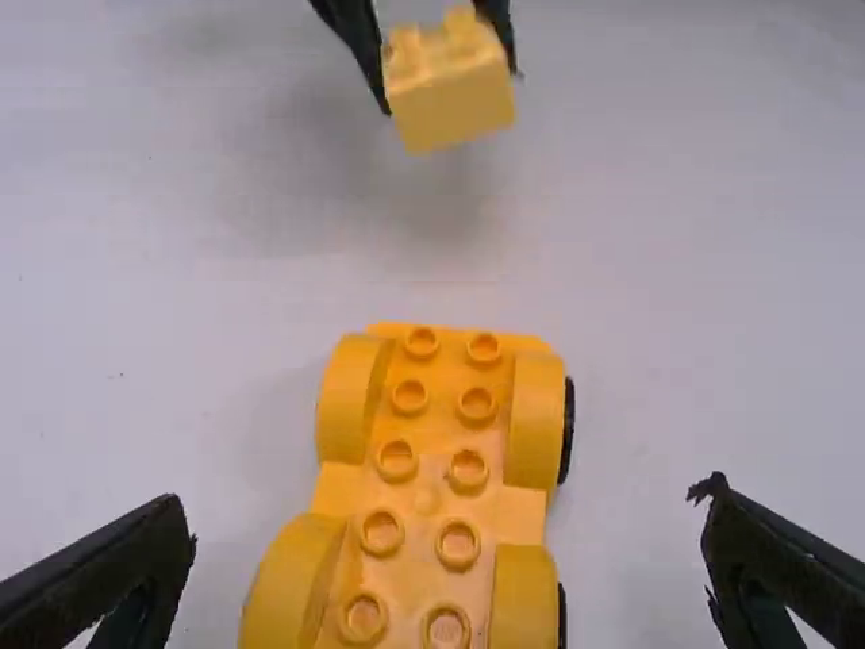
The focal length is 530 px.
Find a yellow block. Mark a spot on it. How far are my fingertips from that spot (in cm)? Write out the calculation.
Where the fingertips would meet: pixel (446, 521), depth ≈ 9.5 cm
Yellow block: pixel (449, 91), depth ≈ 13.8 cm
Forward = object depth - fingertip depth = 13.8 - 9.5 = 4.3 cm
Right of the fingertips ≈ 0.1 cm
Down from the fingertips ≈ -9.7 cm
Total distance = √(forward² + right² + down²) = √(4.3² + 0.1² + (-9.7)²) = 10.6 cm
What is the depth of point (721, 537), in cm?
8.9
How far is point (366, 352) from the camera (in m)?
0.13
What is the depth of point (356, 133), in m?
0.24
